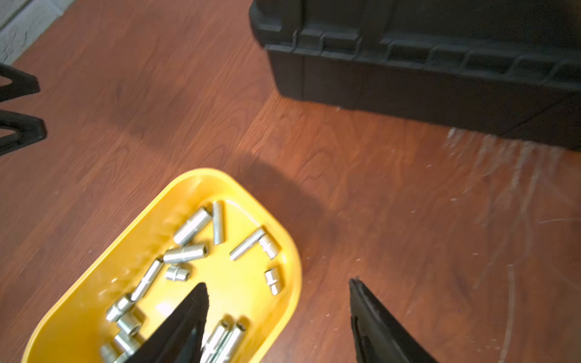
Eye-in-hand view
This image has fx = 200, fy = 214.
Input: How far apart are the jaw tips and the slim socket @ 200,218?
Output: 0.180 m away.
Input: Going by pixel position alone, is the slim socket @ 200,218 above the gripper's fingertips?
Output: Yes.
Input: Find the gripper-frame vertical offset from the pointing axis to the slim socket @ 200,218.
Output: You'd move 0.061 m down.
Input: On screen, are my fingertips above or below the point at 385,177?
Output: In the frame, the fingertips are below the point at 385,177.
